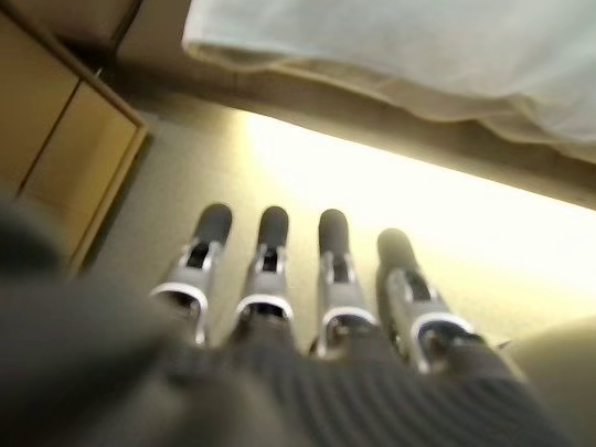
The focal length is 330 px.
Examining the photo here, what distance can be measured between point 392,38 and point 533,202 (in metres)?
0.482

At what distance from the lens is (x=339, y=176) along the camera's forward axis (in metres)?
0.659

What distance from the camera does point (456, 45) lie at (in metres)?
0.294

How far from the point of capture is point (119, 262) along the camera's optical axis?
0.677 metres

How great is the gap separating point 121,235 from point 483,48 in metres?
0.682

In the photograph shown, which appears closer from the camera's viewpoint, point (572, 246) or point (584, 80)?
point (584, 80)

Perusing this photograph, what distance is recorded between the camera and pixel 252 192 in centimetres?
67.6

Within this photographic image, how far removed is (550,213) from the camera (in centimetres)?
60.4

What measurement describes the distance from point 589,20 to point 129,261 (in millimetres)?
766

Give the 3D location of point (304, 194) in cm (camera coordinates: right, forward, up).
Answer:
(1.2, 66.6, 5.9)

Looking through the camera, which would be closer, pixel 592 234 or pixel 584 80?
pixel 584 80

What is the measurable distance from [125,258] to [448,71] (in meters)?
0.661

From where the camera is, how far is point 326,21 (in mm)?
281

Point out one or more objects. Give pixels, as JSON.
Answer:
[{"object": "wooden bedside cabinet", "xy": [45, 139]}]

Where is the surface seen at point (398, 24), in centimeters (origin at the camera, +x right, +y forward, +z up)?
(8.5, 28.1, 16.9)

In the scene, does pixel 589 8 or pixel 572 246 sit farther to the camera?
pixel 572 246

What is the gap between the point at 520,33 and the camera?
289mm

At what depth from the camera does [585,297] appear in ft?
1.927
